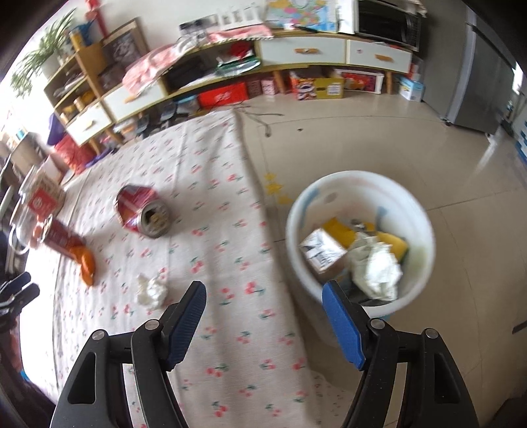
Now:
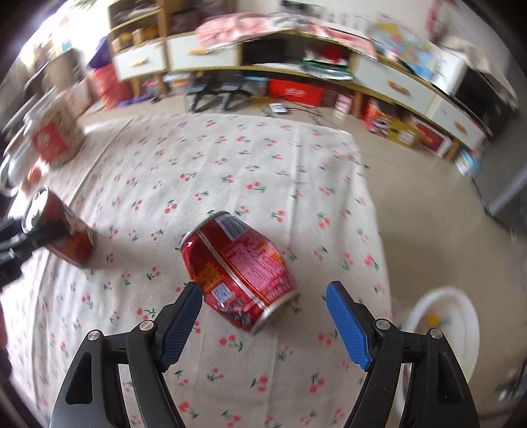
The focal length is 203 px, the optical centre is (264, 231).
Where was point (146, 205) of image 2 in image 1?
[106, 208]
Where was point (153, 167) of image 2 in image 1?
[107, 188]
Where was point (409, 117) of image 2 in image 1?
[333, 71]
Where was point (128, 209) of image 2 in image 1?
[98, 215]
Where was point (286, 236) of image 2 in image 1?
[172, 186]
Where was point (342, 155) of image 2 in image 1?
[216, 125]
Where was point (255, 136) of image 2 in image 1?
[159, 143]
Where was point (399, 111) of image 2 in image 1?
[323, 70]
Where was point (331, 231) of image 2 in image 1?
[200, 172]
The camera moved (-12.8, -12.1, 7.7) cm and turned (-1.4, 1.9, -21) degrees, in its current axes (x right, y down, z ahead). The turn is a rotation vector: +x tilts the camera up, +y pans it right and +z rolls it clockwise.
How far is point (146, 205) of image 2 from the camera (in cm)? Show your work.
In image 1: (106, 208)
Lens distortion: too large to triangulate
Depth by eye ≈ 19.2 cm
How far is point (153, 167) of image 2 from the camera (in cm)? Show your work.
In image 1: (107, 188)
Lens distortion: too large to triangulate
Depth by eye ≈ 21.8 cm
